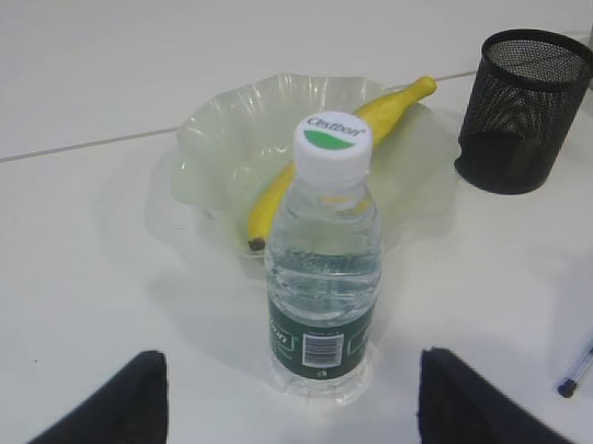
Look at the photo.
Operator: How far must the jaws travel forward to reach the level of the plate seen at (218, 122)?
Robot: 34.6 cm
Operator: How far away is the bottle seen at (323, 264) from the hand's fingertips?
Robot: 12.7 cm
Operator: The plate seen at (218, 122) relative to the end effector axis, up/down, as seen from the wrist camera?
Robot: up by 0.8 cm
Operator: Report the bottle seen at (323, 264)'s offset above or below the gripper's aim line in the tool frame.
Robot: down by 2.3 cm
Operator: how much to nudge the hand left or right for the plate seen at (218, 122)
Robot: left by 5.8 cm
